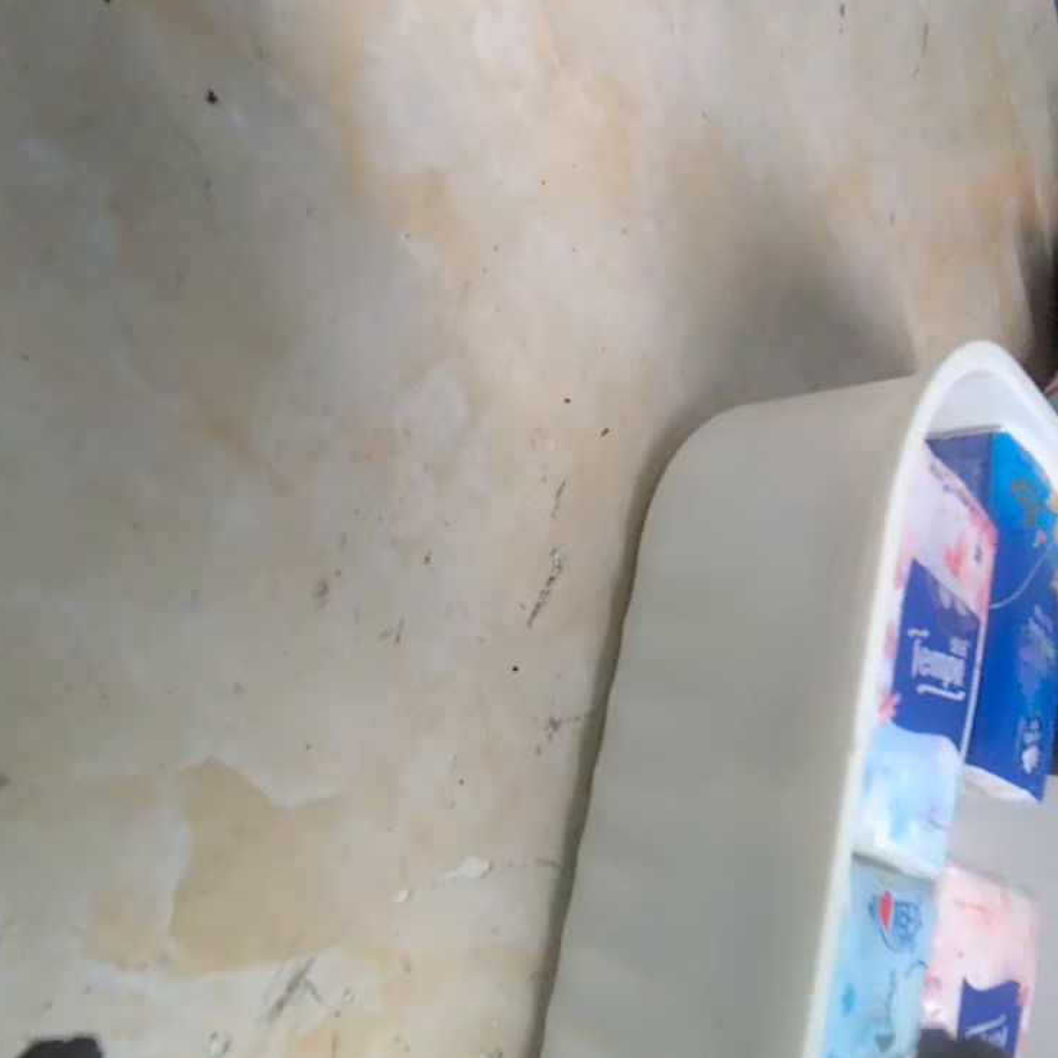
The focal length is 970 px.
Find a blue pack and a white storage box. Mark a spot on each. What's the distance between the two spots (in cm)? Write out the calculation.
Blue pack: at (1021, 680), depth ≈ 21.8 cm
White storage box: at (682, 1022), depth ≈ 16.9 cm
Gap in the image plane ≈ 9.7 cm
Depth gap = 21.8 - 16.9 = 4.9 cm
Total distance = √(gap in the image plane² + depth gap²) = √(9.7² + 4.9²) = 10.9 cm
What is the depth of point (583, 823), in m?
0.210
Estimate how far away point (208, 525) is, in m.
0.146
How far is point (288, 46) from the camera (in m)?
0.153
